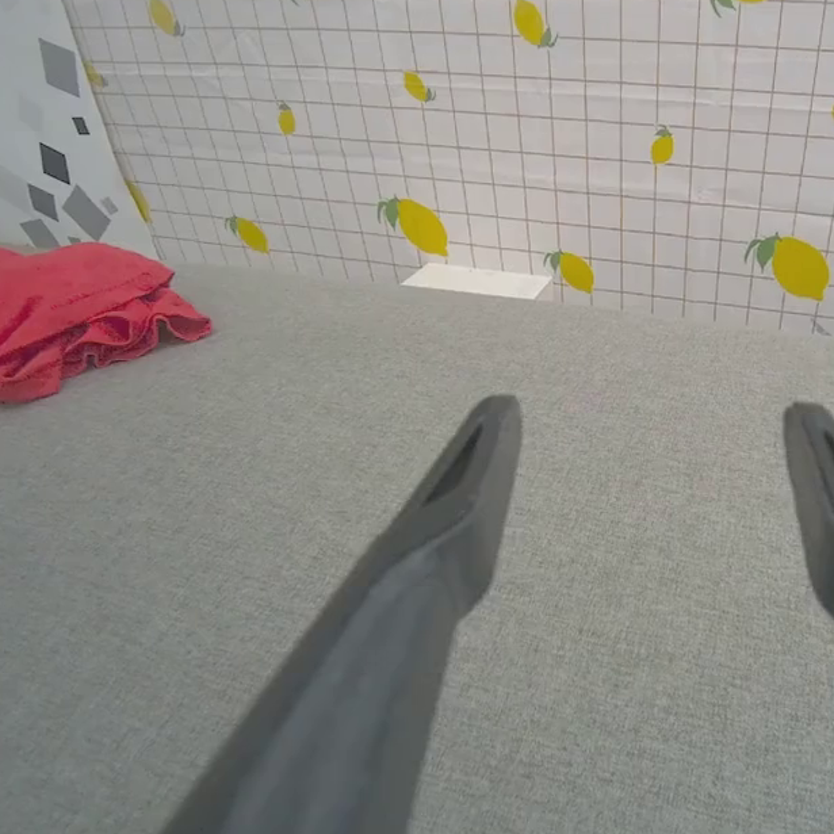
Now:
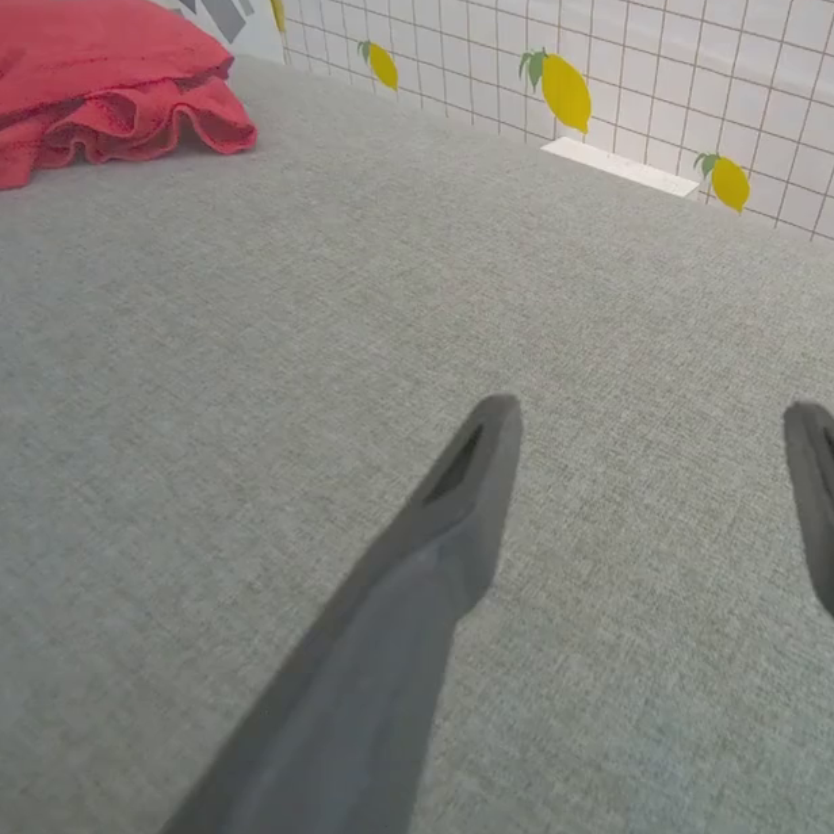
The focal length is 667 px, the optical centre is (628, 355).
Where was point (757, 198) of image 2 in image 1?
[601, 279]
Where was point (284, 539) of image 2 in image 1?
[322, 539]
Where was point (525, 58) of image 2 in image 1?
[381, 206]
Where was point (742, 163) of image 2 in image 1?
[582, 254]
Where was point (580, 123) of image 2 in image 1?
[440, 249]
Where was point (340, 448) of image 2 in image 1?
[338, 491]
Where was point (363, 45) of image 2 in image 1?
[230, 220]
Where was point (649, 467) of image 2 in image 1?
[521, 458]
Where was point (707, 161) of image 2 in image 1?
[554, 258]
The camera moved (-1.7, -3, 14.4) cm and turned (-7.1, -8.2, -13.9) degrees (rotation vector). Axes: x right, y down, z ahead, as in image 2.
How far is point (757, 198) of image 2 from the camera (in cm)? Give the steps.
Match in image 1: (601, 279)
Lens distortion: small
With the camera's turn undone = (601, 279) rotated by (7.1, 8.2, 13.9) degrees = (726, 201)
Disparity in x = 726 - 757 = -31 px
Pixels from centre = 726 - 628 = 98 px
Depth = (focal length × move right - pixels from centre × move ahead) / disparity = (667 × (-1.7) - 98 × 14.4) / (-31) = (-1133.9 - 1411.2) / (-31) = -2545.1 / (-31) = 82.1 cm
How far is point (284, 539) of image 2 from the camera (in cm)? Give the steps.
Match in image 1: (322, 539)
Lens distortion: small
With the camera's turn undone = (322, 539) rotated by (7.1, 8.2, 13.9) degrees = (413, 384)
Disparity in y = 384 - 539 = -155 px
Pixels from centre = 384 - 355 = 29 px
Depth = (focal length × move down - pixels from centre × move ahead) / disparity = (667 × (-3) - 29 × 14.4) / (-155) = (-2001 - 417.6) / (-155) = -2418.6 / (-155) = 15.6 cm
